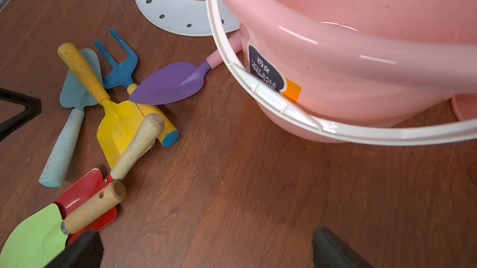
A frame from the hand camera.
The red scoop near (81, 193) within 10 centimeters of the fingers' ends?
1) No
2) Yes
1
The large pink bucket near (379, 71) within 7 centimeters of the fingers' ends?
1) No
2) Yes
1
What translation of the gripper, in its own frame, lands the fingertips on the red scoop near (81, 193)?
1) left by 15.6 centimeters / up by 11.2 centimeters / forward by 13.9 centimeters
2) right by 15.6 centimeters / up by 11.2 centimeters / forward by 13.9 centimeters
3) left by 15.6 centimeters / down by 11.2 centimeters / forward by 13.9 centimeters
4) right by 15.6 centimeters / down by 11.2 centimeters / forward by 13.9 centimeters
3
